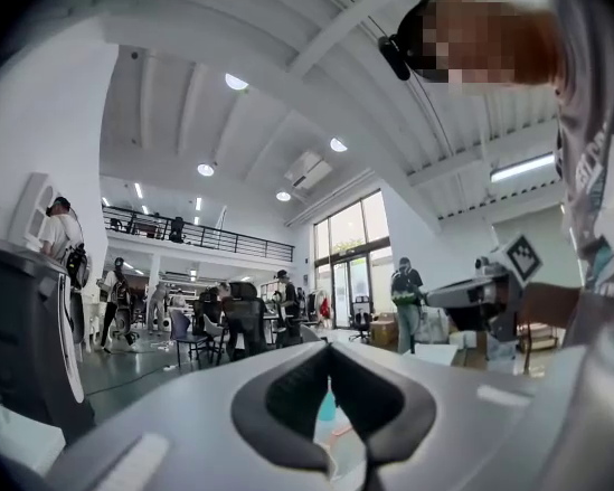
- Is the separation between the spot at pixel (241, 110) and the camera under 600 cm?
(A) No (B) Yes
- B
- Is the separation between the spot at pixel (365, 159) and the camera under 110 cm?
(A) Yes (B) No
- B
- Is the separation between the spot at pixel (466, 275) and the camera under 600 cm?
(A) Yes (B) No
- A
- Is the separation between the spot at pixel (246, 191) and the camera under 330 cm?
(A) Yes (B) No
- B
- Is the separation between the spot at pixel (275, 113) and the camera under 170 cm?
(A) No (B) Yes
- A
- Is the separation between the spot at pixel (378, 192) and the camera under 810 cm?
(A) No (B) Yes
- B
